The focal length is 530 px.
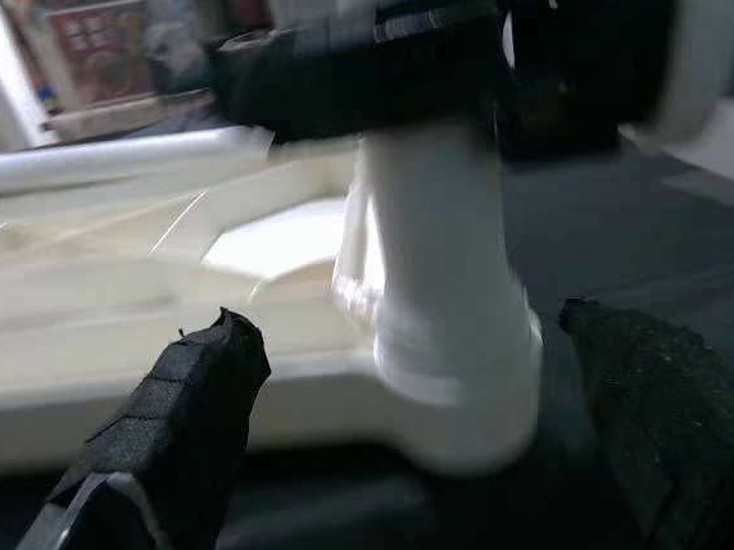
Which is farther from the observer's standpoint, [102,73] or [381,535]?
[102,73]

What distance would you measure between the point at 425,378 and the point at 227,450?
9.7cm

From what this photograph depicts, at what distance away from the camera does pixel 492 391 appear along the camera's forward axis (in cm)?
16.7

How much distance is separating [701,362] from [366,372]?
114 millimetres

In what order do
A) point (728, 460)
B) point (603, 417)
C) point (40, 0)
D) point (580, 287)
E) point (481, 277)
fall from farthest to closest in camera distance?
1. point (40, 0)
2. point (580, 287)
3. point (481, 277)
4. point (603, 417)
5. point (728, 460)

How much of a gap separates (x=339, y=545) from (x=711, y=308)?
17.9 cm

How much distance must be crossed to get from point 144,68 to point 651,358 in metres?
1.185

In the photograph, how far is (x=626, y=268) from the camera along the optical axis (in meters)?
0.254

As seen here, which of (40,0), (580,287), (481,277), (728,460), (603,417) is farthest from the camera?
(40,0)

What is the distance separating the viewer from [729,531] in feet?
0.197

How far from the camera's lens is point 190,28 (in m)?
1.045

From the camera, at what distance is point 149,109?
1084mm

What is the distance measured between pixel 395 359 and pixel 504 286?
0.042 meters

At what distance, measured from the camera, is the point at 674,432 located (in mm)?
69

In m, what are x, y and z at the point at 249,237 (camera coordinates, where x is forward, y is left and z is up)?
(0.349, 0.078, 0.024)

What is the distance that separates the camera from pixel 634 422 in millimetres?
78

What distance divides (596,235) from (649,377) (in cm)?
23.2

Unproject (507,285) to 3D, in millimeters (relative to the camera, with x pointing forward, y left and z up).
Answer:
(164, -44, -3)

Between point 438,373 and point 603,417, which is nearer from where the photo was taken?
point 603,417

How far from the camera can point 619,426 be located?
0.082m

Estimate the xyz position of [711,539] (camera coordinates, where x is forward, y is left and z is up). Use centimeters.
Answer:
(6.2, -4.2, -3.2)

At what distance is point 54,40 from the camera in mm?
1038

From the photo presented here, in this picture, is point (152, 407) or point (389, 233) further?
point (389, 233)
